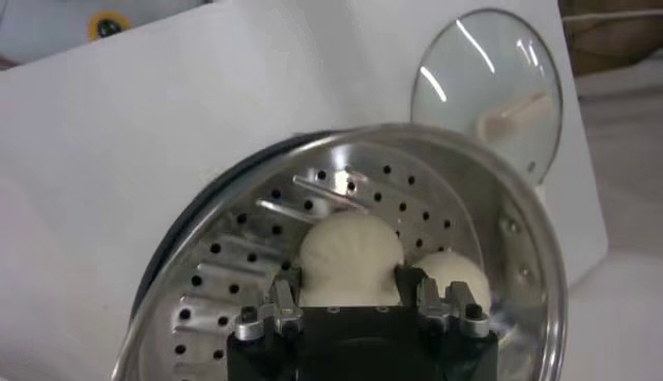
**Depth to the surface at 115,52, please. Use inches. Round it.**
12

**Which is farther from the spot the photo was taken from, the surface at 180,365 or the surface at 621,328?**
surface at 621,328

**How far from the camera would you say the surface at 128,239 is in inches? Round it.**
13

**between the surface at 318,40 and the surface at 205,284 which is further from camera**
surface at 318,40

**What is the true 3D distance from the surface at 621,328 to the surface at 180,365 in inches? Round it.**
24

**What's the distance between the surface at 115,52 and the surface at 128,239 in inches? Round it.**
7

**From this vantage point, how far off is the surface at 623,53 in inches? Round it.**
46

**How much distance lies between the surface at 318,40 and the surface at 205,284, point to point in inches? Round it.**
12

